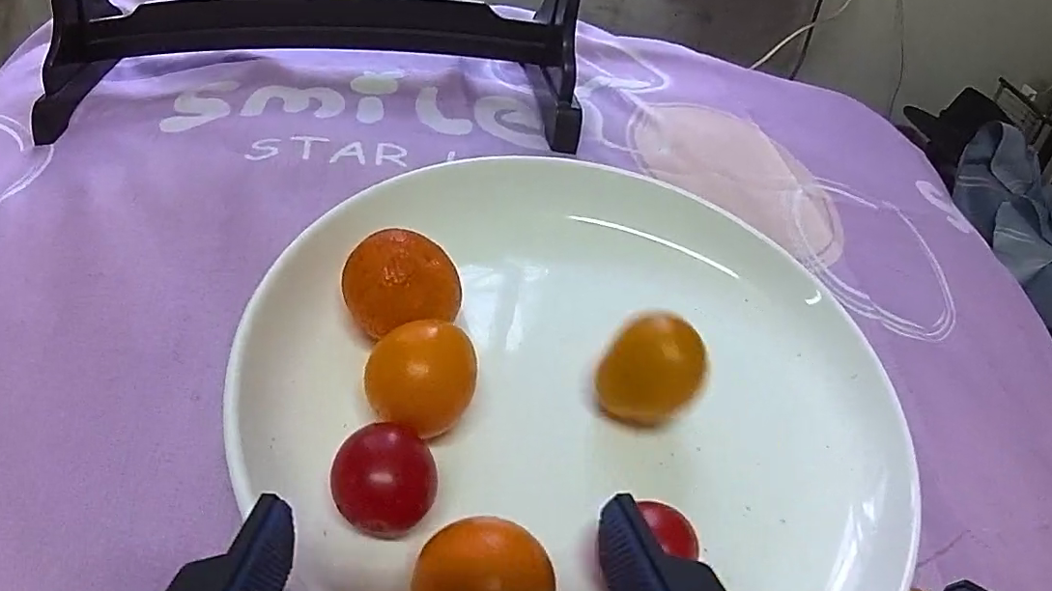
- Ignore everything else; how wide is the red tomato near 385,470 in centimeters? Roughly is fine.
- Just about 3 cm.
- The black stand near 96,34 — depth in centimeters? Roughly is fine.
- 32 cm or so.
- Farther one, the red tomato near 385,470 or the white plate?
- The white plate is more distant.
